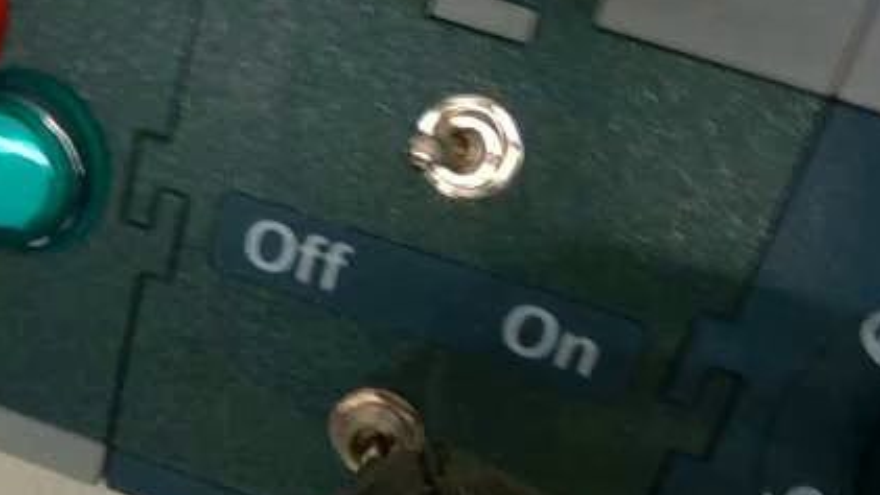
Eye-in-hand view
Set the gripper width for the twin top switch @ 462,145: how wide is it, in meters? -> 0.017 m
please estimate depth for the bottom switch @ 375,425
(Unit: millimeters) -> 161 mm
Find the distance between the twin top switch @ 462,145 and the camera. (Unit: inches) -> 5.8 in
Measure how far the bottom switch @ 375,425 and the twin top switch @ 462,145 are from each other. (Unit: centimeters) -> 5.2 cm
